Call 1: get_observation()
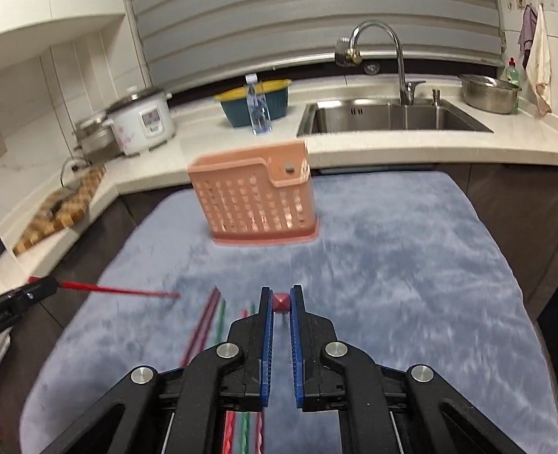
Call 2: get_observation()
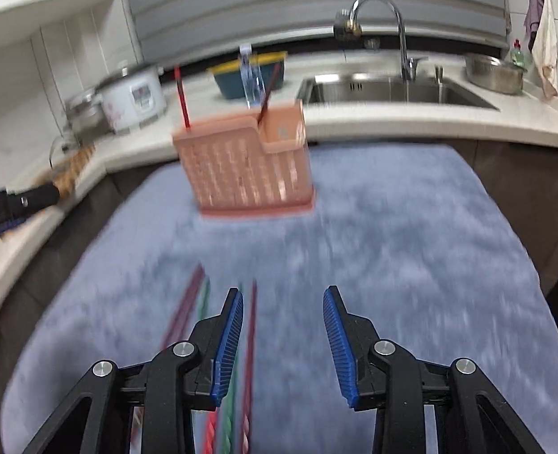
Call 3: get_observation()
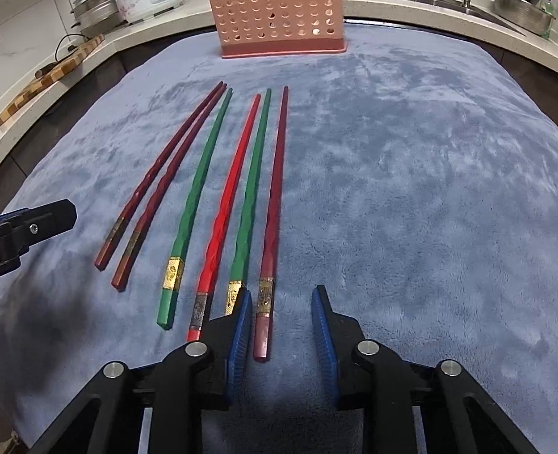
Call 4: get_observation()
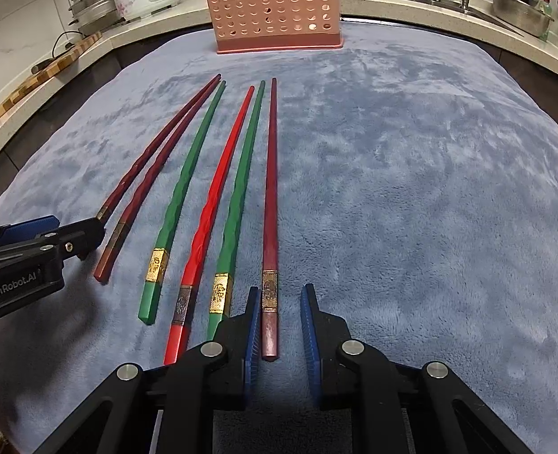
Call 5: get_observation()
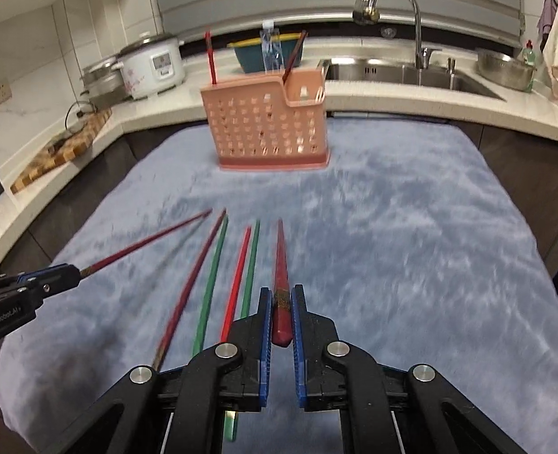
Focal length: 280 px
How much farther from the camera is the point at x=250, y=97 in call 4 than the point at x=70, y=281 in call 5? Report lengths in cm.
6.0 cm.
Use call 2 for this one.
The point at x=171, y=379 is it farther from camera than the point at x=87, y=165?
No.
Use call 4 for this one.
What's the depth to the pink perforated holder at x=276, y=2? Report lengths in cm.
Approx. 26.8 cm.
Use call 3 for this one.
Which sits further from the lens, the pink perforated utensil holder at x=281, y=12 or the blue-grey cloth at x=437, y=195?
The pink perforated utensil holder.
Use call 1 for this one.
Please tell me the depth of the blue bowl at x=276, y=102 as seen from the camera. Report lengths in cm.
Approx. 83.8 cm.
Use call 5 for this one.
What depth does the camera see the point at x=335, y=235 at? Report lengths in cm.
Approx. 29.5 cm.
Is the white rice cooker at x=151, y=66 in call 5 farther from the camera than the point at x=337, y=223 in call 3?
Yes.
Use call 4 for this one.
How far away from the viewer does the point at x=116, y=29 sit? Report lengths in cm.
Approx. 64.9 cm.
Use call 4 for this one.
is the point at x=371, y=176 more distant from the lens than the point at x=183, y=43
No.
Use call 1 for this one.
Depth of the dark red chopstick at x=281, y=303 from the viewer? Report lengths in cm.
Approx. 12.2 cm.
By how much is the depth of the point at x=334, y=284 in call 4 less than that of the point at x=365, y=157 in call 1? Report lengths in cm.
46.7 cm.
